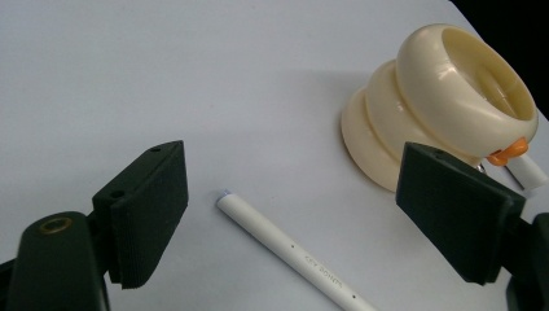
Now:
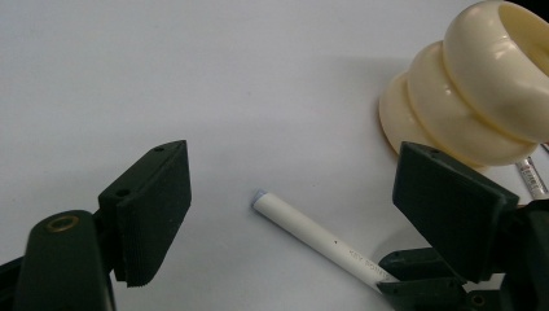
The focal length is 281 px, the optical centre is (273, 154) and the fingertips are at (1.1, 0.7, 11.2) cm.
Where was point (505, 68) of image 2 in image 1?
[447, 88]
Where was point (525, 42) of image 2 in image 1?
[471, 62]
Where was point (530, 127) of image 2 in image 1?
[472, 144]
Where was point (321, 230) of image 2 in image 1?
[280, 232]
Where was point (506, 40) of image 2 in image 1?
[447, 62]
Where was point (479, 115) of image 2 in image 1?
[428, 131]
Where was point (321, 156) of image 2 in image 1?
[284, 165]
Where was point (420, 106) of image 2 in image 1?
[376, 121]
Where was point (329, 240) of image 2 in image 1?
[286, 243]
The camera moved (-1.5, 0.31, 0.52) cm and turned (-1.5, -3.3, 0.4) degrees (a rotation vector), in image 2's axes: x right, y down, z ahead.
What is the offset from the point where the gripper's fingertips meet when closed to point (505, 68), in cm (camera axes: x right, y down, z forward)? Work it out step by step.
Same point in image 1: (447, 88)
Lens distortion: small
With the camera's turn undone = (447, 88) rotated by (1.5, 3.3, -0.4) degrees = (471, 76)
Parallax in x = 471 − 505 = -34 px
Pixels from centre = 471 − 273 = 198 px
Depth = (focal length × move right − pixels from centre × move ahead) / parallax = (281 × (-1.5) − 198 × 0.52) / (-34) = (-421.5 − 102.96) / (-34) = -524.46 / (-34) = 15.4 cm
Right of the camera ≈ 12.9 cm
Down from the camera ≈ -4.8 cm
From the fingertips = (right, down, depth) − fingertips = (12.9, -4.8, 15.4) − (1.1, 0.7, 11.2) = (11.8, -5.5, 4.2) cm
Would the fingertips close on that exact spot? no
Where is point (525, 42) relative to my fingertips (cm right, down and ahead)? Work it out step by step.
Same point in image 1: (471, 62)
Lens distortion: small
With the camera's turn undone = (471, 62) rotated by (1.5, 3.3, -0.4) degrees = (498, 48)
Parallax in x = 498 − 525 = -27 px
Pixels from centre = 498 − 273 = 225 px
Depth = (focal length × move right − pixels from centre × move ahead) / parallax = (281 × (-1.5) − 225 × 0.52) / (-27) = (-421.5 − 117) / (-27) = -538.5 / (-27) = 19.9 cm
Right of the camera ≈ 18.0 cm
Down from the camera ≈ -8.1 cm
From the fingertips = (right, down, depth) − fingertips = (18.0, -8.1, 19.9) − (1.1, 0.7, 11.2) = (16.9, -8.8, 8.7) cm
Would the fingertips close on that exact spot? no
